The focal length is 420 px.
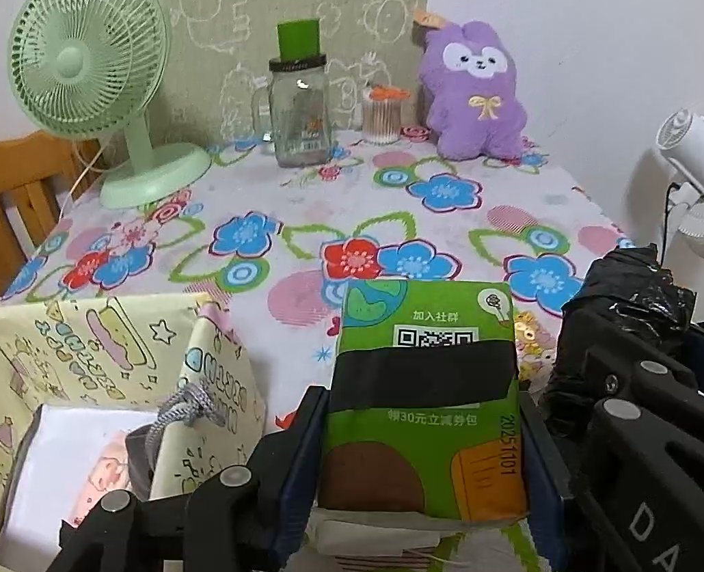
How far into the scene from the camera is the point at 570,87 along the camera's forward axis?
0.594m

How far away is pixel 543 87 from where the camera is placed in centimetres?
59.7

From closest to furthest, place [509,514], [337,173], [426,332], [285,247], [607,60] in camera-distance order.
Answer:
[509,514], [426,332], [285,247], [337,173], [607,60]

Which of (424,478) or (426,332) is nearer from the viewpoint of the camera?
(424,478)

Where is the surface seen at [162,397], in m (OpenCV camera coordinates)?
(-0.115, 0.065, 0.227)

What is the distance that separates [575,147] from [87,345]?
0.781 metres

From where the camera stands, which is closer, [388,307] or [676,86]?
[388,307]

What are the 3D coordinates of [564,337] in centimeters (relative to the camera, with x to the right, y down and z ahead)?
(6.7, 1.7, 12.1)

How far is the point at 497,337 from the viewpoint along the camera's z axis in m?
0.112

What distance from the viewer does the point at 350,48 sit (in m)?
0.563

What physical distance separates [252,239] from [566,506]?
38.3 centimetres

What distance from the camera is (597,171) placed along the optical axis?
69.6 cm

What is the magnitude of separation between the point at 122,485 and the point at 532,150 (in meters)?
0.611

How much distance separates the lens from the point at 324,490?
9.5 cm

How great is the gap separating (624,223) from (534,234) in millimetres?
576

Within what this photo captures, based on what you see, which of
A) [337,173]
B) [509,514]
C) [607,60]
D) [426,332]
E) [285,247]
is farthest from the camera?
[607,60]

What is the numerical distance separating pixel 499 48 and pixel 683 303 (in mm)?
543

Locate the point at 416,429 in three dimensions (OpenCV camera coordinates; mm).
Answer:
(15, 36, 99)

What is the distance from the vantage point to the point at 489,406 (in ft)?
0.329

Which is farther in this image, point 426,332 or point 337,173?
point 337,173

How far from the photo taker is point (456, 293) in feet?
0.402

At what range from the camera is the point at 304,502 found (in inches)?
3.34

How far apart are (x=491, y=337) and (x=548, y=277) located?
0.255m
